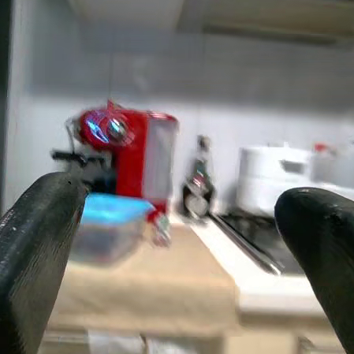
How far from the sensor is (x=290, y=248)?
0.336 ft

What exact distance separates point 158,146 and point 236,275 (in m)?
0.39

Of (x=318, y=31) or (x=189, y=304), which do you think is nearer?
(x=189, y=304)

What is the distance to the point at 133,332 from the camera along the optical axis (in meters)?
0.41

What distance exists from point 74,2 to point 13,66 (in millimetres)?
270

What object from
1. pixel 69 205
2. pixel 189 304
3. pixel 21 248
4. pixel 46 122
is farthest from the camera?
pixel 46 122

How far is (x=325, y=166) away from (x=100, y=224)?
72.1 centimetres

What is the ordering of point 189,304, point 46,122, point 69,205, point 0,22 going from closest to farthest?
1. point 69,205
2. point 189,304
3. point 0,22
4. point 46,122

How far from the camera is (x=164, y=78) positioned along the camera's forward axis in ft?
3.15

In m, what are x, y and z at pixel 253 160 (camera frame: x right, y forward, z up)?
(0.187, 0.806, 0.042)

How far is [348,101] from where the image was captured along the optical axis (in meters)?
1.03

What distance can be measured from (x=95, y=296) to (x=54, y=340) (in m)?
0.08

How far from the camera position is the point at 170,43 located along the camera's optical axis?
0.96 meters

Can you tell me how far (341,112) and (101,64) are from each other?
2.492 feet

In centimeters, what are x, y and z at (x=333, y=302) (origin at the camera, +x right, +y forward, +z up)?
(3.7, 8.0, -3.0)

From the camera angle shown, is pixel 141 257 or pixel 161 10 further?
pixel 161 10

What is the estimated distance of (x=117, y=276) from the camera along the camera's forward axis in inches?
16.59

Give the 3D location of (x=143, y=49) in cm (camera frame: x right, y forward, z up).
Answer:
(-10.1, 94.9, 38.3)

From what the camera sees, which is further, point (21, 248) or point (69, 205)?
point (69, 205)

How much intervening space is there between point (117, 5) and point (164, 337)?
2.575 ft

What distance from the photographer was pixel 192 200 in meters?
0.86

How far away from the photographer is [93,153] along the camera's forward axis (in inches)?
32.36

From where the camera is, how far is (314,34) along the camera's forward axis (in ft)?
3.04
